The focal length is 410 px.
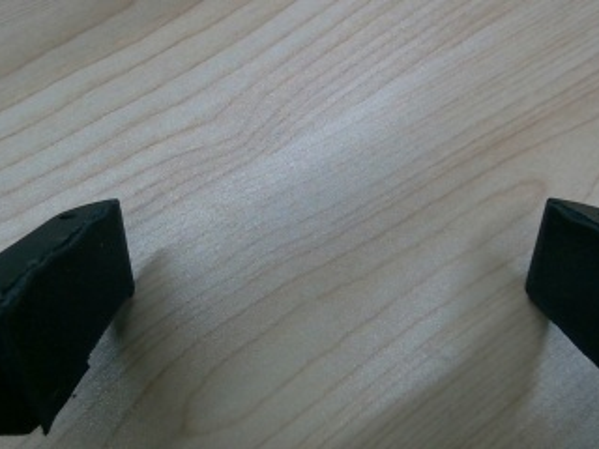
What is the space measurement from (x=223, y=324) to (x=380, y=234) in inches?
1.76

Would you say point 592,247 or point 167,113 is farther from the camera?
point 167,113

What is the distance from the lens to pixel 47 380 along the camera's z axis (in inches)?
2.40

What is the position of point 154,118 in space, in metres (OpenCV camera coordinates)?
(-0.041, -0.030, 0.116)

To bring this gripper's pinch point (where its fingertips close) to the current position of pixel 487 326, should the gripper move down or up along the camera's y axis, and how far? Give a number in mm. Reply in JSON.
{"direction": "down", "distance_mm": 22}

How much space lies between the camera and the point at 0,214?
10.5 centimetres

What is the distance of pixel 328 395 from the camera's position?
0.09 m

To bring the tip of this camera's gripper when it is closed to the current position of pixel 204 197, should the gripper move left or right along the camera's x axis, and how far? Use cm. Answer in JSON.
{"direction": "left", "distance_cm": 3.5}

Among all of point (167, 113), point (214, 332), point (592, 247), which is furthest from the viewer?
point (167, 113)

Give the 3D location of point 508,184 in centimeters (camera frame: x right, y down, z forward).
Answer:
(5.7, -1.1, 11.0)

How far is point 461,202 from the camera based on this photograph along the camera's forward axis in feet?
0.35

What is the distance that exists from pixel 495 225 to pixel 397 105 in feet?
0.14

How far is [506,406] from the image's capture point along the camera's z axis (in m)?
0.09

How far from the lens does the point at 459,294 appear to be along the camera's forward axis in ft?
0.32

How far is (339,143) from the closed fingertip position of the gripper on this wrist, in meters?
0.03

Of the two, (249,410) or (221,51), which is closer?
(249,410)

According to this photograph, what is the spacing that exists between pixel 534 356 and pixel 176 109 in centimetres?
11.3

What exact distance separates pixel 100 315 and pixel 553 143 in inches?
4.84

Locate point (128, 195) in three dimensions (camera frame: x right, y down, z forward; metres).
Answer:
(-0.045, -0.008, 0.107)

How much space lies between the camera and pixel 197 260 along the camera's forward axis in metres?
0.10

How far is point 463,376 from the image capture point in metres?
0.09

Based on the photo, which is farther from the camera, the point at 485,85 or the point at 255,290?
the point at 485,85

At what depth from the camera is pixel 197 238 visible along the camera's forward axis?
0.338 feet

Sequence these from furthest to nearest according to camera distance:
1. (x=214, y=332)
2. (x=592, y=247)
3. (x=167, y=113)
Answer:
(x=167, y=113)
(x=214, y=332)
(x=592, y=247)

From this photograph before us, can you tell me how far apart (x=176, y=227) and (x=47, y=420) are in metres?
0.05

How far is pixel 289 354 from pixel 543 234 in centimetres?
5.9

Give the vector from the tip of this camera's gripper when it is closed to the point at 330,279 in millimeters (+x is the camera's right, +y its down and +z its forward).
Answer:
(-3, 11, -12)
